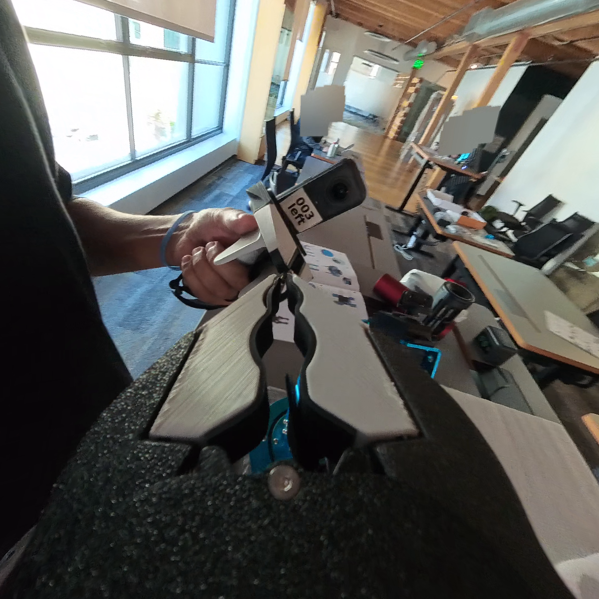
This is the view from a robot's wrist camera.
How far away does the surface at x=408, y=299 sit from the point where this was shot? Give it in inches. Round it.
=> 24 inches
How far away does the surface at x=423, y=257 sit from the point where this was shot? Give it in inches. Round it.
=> 155 inches
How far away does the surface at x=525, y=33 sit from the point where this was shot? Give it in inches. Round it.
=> 188 inches
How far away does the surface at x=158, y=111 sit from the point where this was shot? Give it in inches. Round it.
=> 111 inches
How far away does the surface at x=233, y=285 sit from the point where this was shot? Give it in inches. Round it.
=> 10 inches
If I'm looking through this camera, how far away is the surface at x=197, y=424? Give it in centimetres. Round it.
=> 6 centimetres
